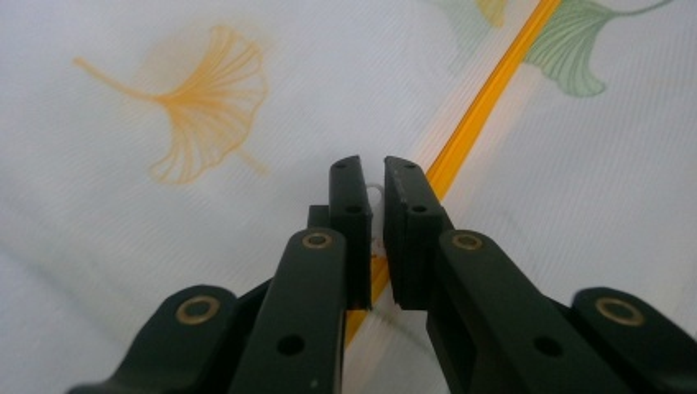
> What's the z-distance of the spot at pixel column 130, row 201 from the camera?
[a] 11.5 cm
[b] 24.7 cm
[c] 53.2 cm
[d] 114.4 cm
a
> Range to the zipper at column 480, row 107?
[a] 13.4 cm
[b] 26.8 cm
a
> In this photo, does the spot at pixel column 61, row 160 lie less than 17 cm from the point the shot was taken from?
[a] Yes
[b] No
a
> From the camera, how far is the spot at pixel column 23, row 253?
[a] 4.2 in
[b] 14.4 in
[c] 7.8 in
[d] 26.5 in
a
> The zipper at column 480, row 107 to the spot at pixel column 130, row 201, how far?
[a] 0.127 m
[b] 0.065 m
a
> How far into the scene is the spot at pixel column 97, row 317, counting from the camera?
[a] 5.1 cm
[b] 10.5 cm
b
